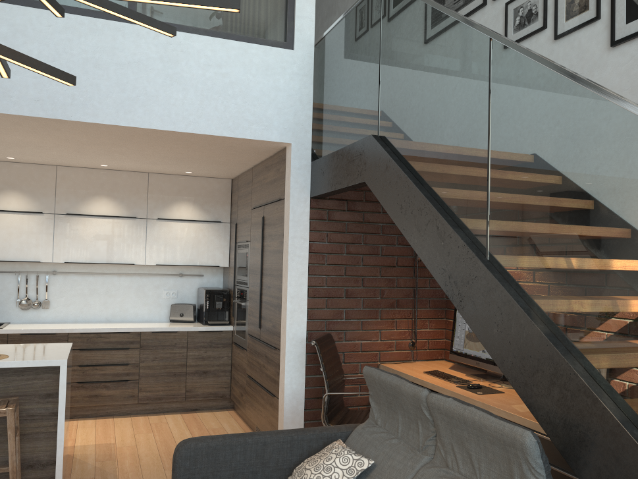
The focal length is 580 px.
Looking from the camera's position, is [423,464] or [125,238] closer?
[423,464]

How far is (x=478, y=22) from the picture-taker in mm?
4501

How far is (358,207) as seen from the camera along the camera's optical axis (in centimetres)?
453

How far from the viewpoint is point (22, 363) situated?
367cm

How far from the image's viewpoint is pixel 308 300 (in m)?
4.36

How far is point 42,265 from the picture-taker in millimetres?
5910

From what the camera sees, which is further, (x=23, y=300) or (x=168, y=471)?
(x=23, y=300)

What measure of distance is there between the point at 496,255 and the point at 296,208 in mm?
2194

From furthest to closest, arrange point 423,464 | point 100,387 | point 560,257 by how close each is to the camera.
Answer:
point 100,387
point 423,464
point 560,257

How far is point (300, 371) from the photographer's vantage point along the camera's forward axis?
432 cm

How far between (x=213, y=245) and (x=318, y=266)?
6.99 ft

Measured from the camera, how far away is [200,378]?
19.2ft

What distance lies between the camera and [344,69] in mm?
3962

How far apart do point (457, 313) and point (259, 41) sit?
8.14ft

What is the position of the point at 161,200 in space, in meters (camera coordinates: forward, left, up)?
(6.03, 1.62, 0.40)

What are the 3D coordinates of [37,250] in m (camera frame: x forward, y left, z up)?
(5.61, 2.70, -0.10)

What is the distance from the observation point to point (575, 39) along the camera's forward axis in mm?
3556

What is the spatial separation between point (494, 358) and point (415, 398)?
431mm

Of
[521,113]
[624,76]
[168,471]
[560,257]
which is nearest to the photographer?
[560,257]

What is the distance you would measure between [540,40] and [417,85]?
136 centimetres

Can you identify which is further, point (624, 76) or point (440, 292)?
point (440, 292)

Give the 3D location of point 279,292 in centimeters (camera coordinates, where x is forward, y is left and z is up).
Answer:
(449, 30, -41)

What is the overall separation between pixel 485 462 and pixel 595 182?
41.9 inches
